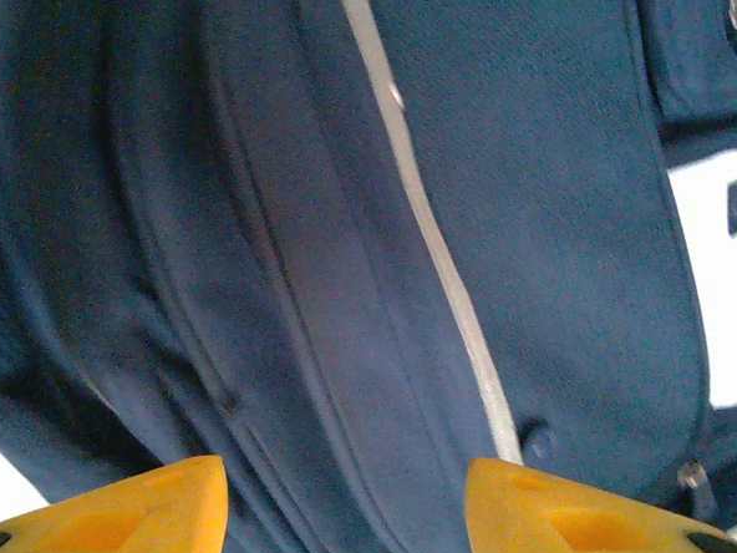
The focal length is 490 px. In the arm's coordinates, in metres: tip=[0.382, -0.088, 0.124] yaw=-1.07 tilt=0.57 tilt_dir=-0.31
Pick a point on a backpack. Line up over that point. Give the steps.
Backpack: at (351, 248)
Going straight down, the gripper lands at: (265, 408)
Gap right in the image ≈ 0.026 m
Gap up in the image ≈ 0.045 m
Image right, in the arm's axes = (cos(yaw), sin(yaw)) = (cos(-1.07), sin(-1.07)) = (0.480, -0.877)
Image up, in the arm's axes = (-sin(yaw), cos(yaw)) = (0.877, 0.480)
Move = gap right * image right + gap up * image up = 0.026 * (0.480, -0.877) + 0.045 * (0.877, 0.480) = (0.052, -0.001) m
New position = tip + move = (0.382, -0.088) + (0.052, -0.001) = (0.434, -0.089) m
Length of the move = sqrt(0.052^2 + (-0.001)^2) = 0.052 m
Lined up before moving (within 0.02 m)? 0.052 >= 0.02, so no
